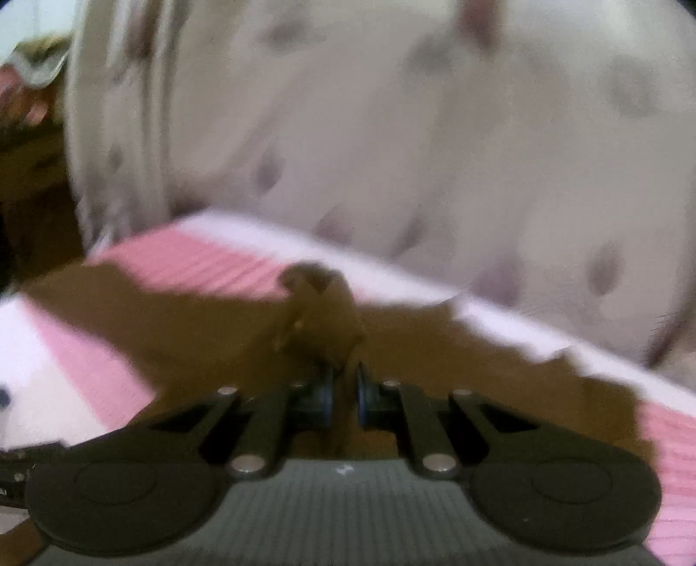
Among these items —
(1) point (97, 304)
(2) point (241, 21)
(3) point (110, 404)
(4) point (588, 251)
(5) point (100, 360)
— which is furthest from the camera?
(2) point (241, 21)

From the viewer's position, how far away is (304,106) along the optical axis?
40.3 cm

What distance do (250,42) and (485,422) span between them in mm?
532

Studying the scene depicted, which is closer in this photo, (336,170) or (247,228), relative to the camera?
(336,170)

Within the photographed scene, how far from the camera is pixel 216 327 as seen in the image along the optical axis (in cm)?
28.0

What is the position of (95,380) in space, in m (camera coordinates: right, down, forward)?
(-0.210, 0.077, 0.211)

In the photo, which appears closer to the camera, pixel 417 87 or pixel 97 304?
pixel 97 304

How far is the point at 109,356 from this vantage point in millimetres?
237

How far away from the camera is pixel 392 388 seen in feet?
0.31

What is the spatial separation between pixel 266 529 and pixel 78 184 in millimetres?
953

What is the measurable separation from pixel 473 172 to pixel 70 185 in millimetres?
925

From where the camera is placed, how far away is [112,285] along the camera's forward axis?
289mm

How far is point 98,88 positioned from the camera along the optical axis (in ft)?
1.80

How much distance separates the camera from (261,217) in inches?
20.95

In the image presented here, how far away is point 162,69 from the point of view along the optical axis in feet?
1.30

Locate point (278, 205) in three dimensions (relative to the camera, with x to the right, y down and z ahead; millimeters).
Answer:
(-100, -136, 505)

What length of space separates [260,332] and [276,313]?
3.6cm
